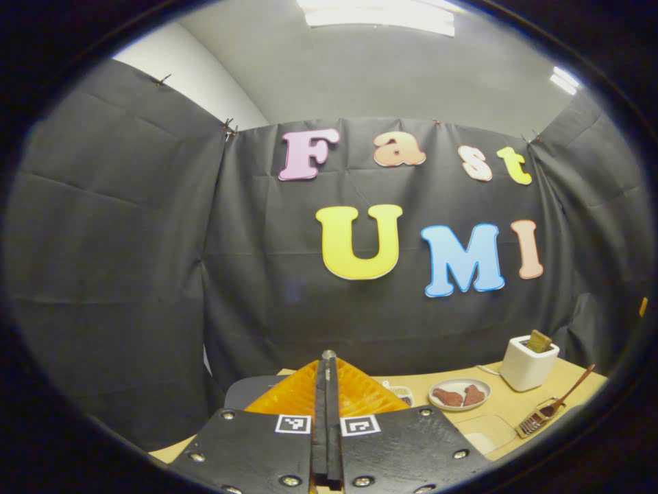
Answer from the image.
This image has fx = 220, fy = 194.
The depth of the plate located at column 458, row 394 is 45.1 centimetres.
The camera sees the dark rounded lid located at column 246, row 391 at a depth of 34.0 centimetres.
As for the point at column 203, row 247 and the point at column 407, row 252, the farther away is the point at column 203, row 247.
Of the point at column 331, row 124 and the point at column 410, row 307, nearest the camera position is the point at column 410, row 307.
The camera depth at the point at column 423, row 289 is 79.2 centimetres.
From where the picture was taken, the point at column 273, row 287 is about 87.8 centimetres away.
A string stretched from the plate located at column 458, row 394 to the dark rounded lid located at column 246, row 391 would measure 62.8 centimetres.
The camera is separated from the point at column 395, row 198 by 89.3 centimetres.
